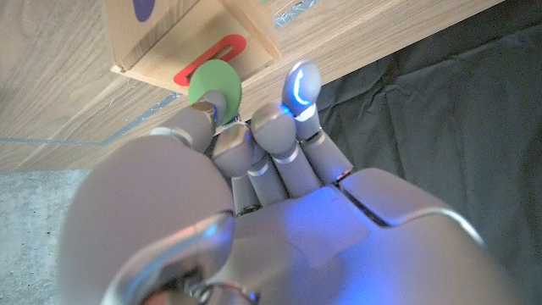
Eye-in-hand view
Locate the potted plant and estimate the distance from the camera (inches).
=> No potted plant in this image
How far is the wooden box near column 182, row 38 from where the picture was taken? Roughly is fine.
=> 4 in
Depth of point column 117, row 66 from the viewer? Roughly is fine.
=> 5 in
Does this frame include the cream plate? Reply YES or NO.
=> NO
Looking at this photo, what's the depth of point column 395, row 45? Roughly is fine.
=> 15 in
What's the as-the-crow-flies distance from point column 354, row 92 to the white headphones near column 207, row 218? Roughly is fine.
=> Not visible
